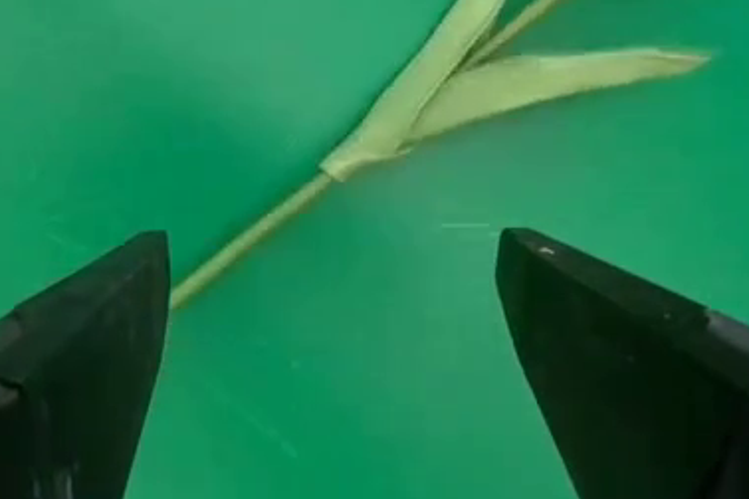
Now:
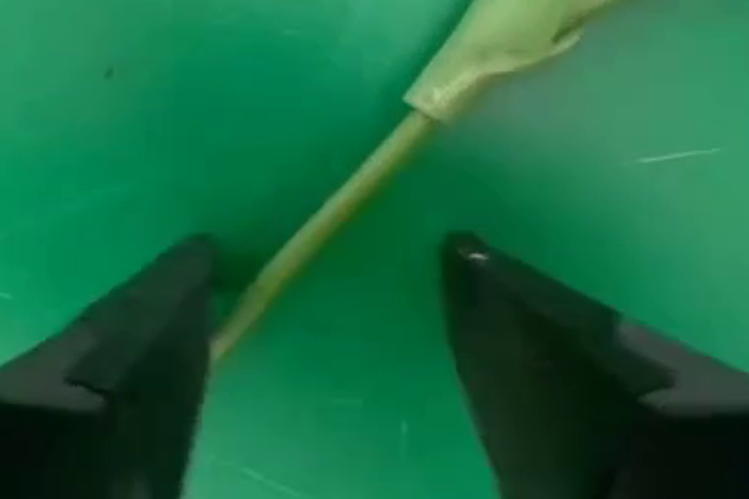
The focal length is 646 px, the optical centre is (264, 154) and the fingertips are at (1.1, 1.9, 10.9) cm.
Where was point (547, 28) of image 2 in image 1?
[395, 147]
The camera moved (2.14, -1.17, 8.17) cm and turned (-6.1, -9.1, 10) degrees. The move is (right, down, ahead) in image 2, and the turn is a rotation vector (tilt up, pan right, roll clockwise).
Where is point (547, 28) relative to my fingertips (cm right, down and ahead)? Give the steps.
In image 1: (395, 147)
Lens distortion: small
Without the rotation = (395, 147) rotated by (6.1, 9.1, -10) degrees = (498, 43)
Disparity in x = 498 - 547 = -49 px
Pixels from centre = 498 - 264 = 234 px
Depth = (focal length * move right - pixels from centre * move ahead) / disparity = (646 * 2.14 - 234 * 8.17) / (-49) = (1382.44 - 1911.78) / (-49) = -529.34 / (-49) = 10.8 cm
Right of the camera = (x - centre x) * depth / focal length = (547 - 264) * 10.8 / 646 = 4.7 cm
Down from the camera = (y - centre y) * depth / focal length = (28 - 154) * 10.8 / 646 = -2.1 cm
Offset = (right, down, depth) - fingertips = (4.7, -2.1, 10.8) - (1.1, 1.9, 10.9) = (3.6, -4.0, -0.1) cm
Is that point where the fingertips would close? no
